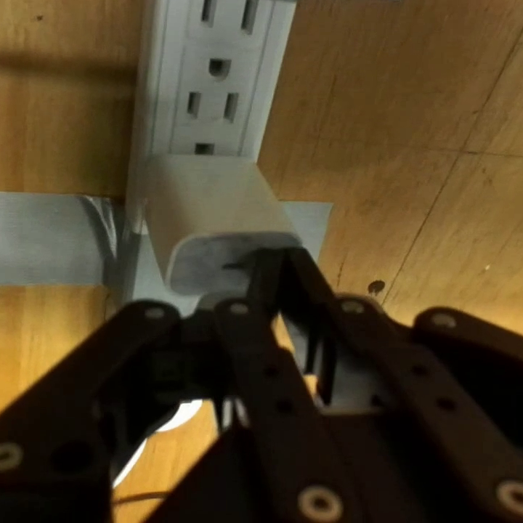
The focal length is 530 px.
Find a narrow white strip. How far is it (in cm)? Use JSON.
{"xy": [209, 90], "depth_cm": 17.7}
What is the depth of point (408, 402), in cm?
8.9
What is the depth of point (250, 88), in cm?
17.9
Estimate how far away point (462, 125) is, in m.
0.238
